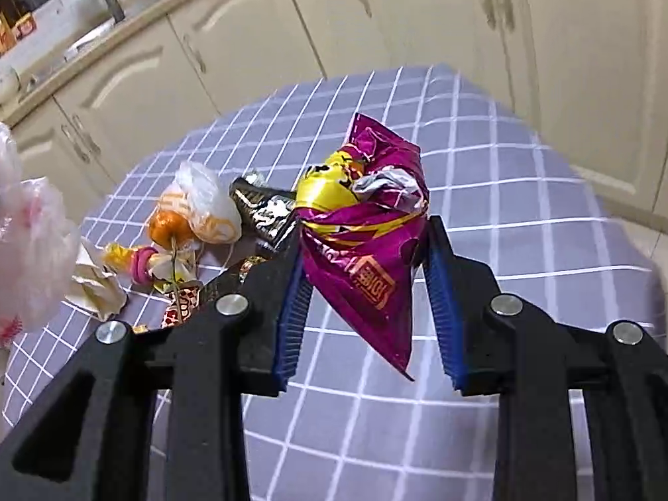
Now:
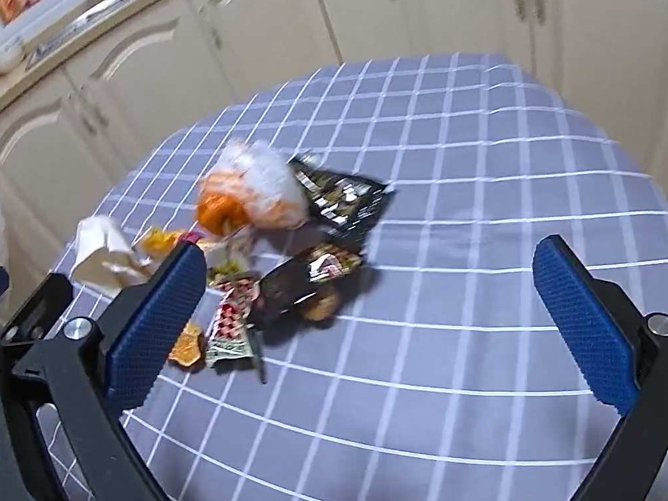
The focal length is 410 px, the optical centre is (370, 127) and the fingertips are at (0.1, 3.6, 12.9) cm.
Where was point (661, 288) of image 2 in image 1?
[581, 298]
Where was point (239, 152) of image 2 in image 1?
[186, 173]
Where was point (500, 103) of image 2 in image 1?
[435, 115]
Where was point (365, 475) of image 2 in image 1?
[275, 470]
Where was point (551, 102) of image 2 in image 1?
[486, 111]
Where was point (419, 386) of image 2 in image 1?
[326, 389]
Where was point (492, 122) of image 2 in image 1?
[424, 134]
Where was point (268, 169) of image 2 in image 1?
[204, 189]
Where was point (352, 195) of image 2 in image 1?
[283, 210]
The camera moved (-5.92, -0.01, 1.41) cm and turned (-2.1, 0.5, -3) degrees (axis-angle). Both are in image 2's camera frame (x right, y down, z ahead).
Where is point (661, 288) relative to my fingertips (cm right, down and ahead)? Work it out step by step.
Match in image 1: (581, 298)
Lens distortion: too large to triangulate
Estimated depth ≈ 17.9 cm
Right of the camera ≈ 16.9 cm
Down from the camera ≈ 9.3 cm
Offset = (right, down, depth) - fingertips = (16.9, 9.3, 17.9) - (0.1, 3.6, 12.9) = (16.8, 5.7, 5.0) cm
Between the fingers? no
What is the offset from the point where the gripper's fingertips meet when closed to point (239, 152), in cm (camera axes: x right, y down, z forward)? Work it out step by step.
Match in image 1: (186, 173)
Lens distortion: too large to triangulate
Estimated depth ≈ 32.0 cm
Right of the camera ≈ -10.6 cm
Down from the camera ≈ 2.0 cm
Offset = (right, down, depth) - fingertips = (-10.6, 2.0, 32.0) - (0.1, 3.6, 12.9) = (-10.7, -1.6, 19.1) cm
Between the fingers? no
